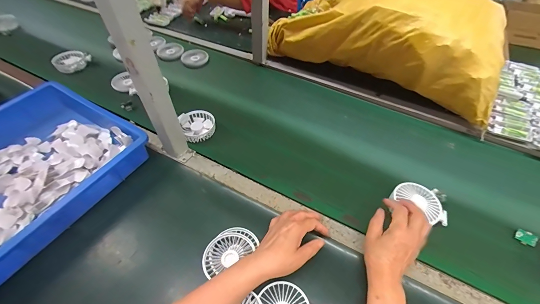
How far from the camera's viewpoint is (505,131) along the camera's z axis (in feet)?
2.108

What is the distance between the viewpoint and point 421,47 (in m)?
0.632

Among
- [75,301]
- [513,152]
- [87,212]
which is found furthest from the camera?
[513,152]

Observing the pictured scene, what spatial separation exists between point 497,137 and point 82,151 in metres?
0.973

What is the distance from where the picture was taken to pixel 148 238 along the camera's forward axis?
0.494m

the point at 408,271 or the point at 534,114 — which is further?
the point at 534,114

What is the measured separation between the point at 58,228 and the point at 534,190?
947 millimetres

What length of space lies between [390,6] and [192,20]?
0.719 metres

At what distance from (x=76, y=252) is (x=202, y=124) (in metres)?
0.360

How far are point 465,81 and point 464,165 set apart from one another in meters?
0.203

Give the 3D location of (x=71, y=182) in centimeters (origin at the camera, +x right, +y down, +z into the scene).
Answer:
(-38.5, 5.9, 50.4)

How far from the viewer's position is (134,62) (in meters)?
0.424

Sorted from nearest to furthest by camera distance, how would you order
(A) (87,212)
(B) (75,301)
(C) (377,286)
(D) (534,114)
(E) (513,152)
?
(C) (377,286), (B) (75,301), (A) (87,212), (E) (513,152), (D) (534,114)

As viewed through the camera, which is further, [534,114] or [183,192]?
[534,114]

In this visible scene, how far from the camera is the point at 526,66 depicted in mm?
845

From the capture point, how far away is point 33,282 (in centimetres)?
44.3

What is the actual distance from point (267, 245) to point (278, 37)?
2.140 ft

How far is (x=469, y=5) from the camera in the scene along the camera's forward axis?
2.100 feet

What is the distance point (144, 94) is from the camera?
459mm

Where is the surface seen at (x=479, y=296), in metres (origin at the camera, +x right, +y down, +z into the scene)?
(0.334, 0.230, 0.412)

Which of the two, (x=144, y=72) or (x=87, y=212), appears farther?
(x=87, y=212)

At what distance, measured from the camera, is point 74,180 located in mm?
507

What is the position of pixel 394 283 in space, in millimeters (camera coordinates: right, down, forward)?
(181, 193, 379)
